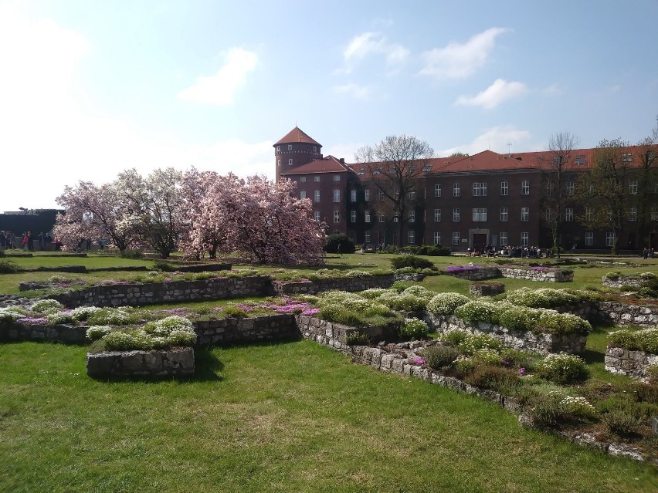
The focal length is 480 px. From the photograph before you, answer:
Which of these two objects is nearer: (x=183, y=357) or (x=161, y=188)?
(x=183, y=357)

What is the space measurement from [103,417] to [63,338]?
5.05 m

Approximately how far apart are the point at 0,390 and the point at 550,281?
26.6 m

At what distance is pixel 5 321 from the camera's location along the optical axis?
37.4 ft

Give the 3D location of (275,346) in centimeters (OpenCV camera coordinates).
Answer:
(-135, 251, 1198)

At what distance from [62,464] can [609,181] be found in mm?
60483

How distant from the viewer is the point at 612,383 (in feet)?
27.1

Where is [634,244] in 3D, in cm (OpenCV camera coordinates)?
(3701, -19, 5769)

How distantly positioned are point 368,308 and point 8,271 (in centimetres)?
1858

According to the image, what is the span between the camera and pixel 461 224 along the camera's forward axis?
6569 centimetres

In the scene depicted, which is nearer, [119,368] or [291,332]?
[119,368]

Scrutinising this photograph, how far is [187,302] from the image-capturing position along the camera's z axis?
745 inches

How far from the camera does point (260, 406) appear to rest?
7637 millimetres

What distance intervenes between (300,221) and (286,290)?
50.8ft

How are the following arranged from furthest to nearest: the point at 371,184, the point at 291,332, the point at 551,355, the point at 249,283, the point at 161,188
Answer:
1. the point at 371,184
2. the point at 161,188
3. the point at 249,283
4. the point at 291,332
5. the point at 551,355

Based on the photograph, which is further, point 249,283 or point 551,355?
point 249,283

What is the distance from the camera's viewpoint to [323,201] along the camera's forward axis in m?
75.9

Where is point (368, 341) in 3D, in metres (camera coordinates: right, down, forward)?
(0.92, 2.20, 11.02)

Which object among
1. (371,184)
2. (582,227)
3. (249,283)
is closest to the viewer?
(249,283)

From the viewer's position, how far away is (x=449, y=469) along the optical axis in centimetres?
562

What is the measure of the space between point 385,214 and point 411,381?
6269 centimetres

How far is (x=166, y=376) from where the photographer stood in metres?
8.84

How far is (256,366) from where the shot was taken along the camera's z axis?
10.2 m
